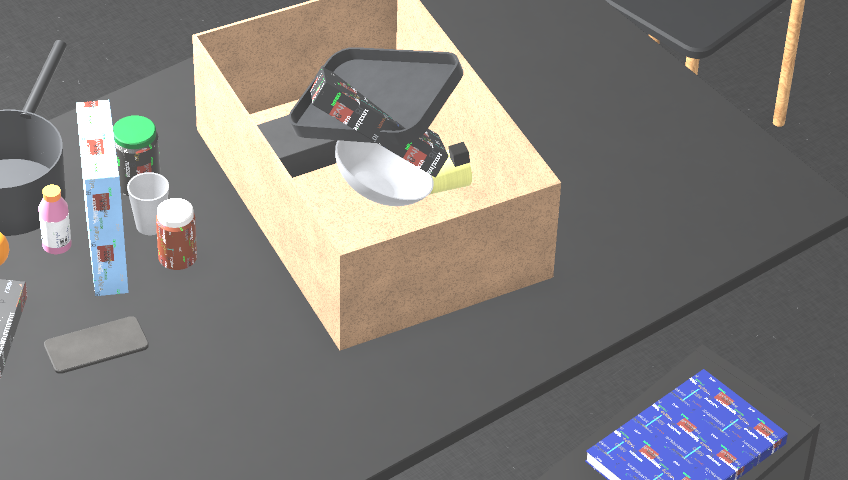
### please estimate depth for the cup near x=147, y=199
1) 734 cm 2) 444 cm 3) 269 cm 4) 162 cm
2

### In this picture, how far from the camera is the phone near x=96, y=344?
1) 685 cm 2) 423 cm 3) 162 cm 4) 262 cm
2

### The tray near x=386, y=86 — depth?
1) 1717 cm 2) 869 cm 3) 223 cm 4) 440 cm
4

### Is the surface at x=113, y=338 less than 190 cm out from the lens?
1) Yes 2) No
2

### Range to the box near x=102, y=197?
1) 417 cm 2) 212 cm
1

### Say the depth of the surface at x=236, y=141.
1) 443 cm 2) 969 cm
1

### I'd like to know the distance between the phone near x=96, y=344 and the tray near x=386, y=86.
1) 23 cm 2) 33 cm 3) 66 cm 4) 47 cm
3

### If I drew a straight line from the box near x=102, y=197 to the cup near x=147, y=199, how long would it be?
1) 27 cm 2) 13 cm
1

